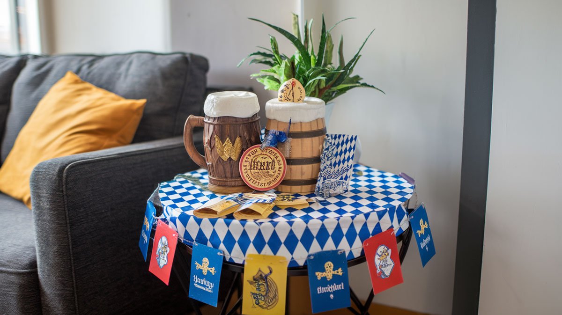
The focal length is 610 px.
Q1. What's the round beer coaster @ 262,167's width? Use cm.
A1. 9.0 centimeters

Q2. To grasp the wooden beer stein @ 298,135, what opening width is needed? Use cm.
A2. 11.6 centimeters

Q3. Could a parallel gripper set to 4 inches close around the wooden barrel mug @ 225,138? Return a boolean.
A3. False

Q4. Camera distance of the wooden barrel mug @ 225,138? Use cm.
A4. 121.8 centimeters

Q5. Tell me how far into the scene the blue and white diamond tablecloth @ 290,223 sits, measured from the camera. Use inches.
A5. 42.3 inches

